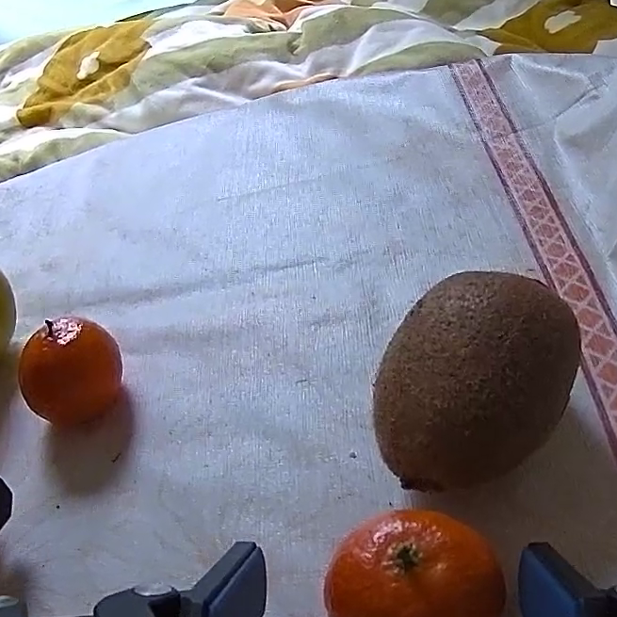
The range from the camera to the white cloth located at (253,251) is 277 millimeters.
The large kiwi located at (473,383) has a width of 49 millimeters.
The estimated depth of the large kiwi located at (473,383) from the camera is 162 millimeters.
